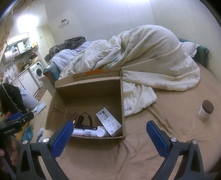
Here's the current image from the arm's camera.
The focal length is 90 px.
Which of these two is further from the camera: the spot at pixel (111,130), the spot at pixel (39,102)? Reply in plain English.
That's the spot at pixel (39,102).
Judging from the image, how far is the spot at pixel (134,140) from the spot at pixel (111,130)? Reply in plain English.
Straight line: 0.090 m.
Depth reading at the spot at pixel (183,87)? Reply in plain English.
Close to 0.331 m.
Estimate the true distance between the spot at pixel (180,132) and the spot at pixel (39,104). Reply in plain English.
My estimate is 2.179 m.
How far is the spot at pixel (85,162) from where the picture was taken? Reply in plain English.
Around 0.205 m.
